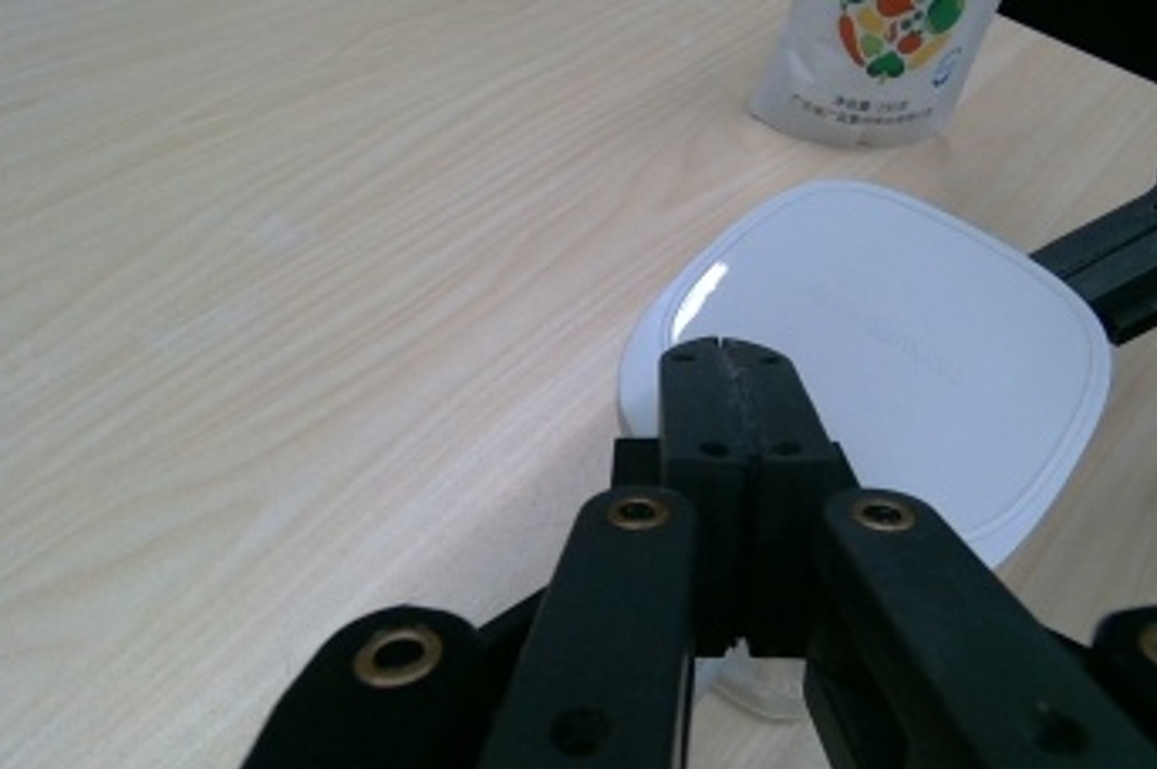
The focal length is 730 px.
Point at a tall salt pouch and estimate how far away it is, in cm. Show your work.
Location: (871, 59)
Opposite edges: (767, 72), (966, 72)
Span in the image = 966 - 767 = 199 px
True span ≈ 9.1 cm
Distance from the camera = focal length × true span / span in the image = 730 × 9.1 / 199 = 33.4 cm
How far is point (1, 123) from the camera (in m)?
0.311
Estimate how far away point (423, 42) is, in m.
0.381
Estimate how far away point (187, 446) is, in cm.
23.0
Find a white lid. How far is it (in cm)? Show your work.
Location: (946, 345)
Opposite edges: (676, 281), (1091, 432)
Span in the image = √((1091 - 676)² + (432 - 281)²) = 442 px
True span ≈ 6.9 cm
Distance from the camera = focal length × true span / span in the image = 730 × 6.9 / 442 = 11.4 cm
